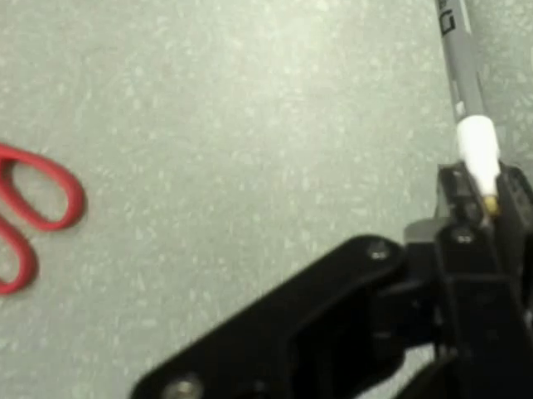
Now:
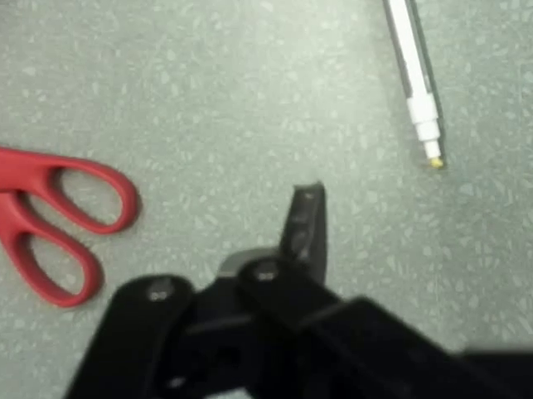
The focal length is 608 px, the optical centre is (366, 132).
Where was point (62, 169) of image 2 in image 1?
[15, 161]
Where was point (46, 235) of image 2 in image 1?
out of view
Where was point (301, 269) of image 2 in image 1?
on the gripper
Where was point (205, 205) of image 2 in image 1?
[147, 217]
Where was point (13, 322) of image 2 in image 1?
out of view
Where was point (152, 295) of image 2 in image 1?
on the gripper
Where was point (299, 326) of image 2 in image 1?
on the gripper
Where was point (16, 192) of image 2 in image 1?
out of view
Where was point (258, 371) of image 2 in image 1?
on the gripper
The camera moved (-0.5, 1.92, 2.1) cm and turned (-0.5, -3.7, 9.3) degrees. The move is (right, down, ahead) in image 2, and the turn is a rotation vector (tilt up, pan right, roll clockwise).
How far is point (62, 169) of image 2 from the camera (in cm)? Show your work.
Match in image 1: (15, 161)
Lens distortion: small
Without the rotation = (15, 161) rotated by (0.5, 3.7, -9.3) degrees = (74, 206)
Parallax in y = 206 - 169 = 37 px
Pixels from centre = 206 - 132 = 74 px
Depth = (focal length * move down - pixels from centre * move ahead) / parallax = (608 * 1.92 - 74 * 2.1) / 37 = (1167.36 - 155.4) / 37 = 1011.96 / 37 = 27.4 cm
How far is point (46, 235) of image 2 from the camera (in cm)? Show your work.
Match in image 1: out of view, so can't triangulate
Depth by eye: about 27.9 cm
